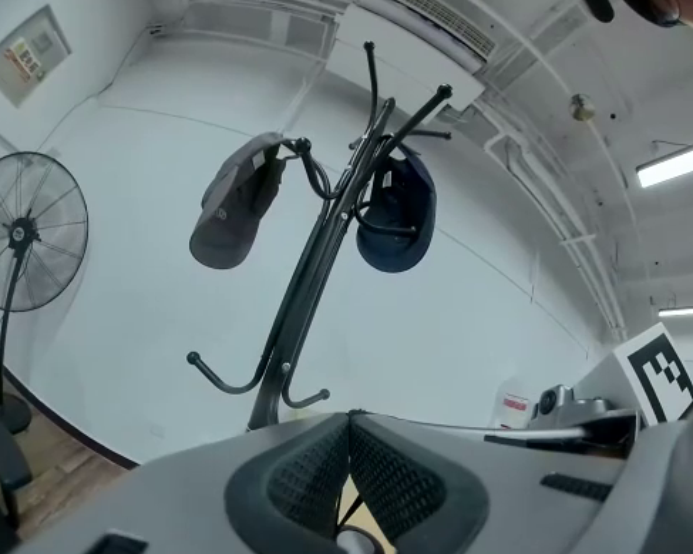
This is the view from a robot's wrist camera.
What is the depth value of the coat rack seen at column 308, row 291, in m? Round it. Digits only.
0.3
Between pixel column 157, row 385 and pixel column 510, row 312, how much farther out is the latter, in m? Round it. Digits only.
0.9
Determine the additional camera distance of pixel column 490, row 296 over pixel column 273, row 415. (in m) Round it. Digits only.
1.4
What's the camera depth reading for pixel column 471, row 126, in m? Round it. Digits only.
1.7
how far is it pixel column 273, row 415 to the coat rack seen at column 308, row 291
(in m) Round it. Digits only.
0.2
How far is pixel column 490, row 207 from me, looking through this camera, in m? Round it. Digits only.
1.8
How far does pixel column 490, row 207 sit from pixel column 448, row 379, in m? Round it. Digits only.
1.6
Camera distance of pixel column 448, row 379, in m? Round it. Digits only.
1.4
